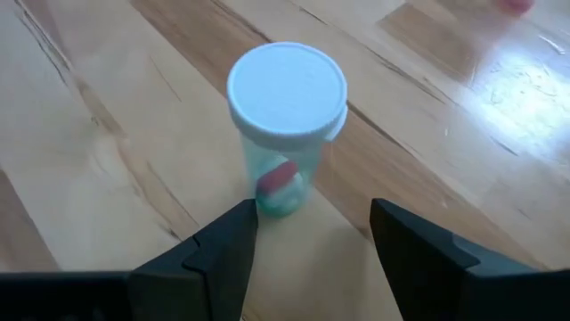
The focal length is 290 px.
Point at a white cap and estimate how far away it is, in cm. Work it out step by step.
Pixel: (286, 79)
Edges: (228, 96), (346, 96)
Size in pixels = 346 − 228 = 118 px
Real size ≈ 2.6 cm
Distance = focal length × real size ÷ size in pixels = 290 × 2.6 ÷ 118 = 6.4 cm
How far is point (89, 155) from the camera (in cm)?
11.8
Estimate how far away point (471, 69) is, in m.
0.158
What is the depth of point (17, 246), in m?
0.101
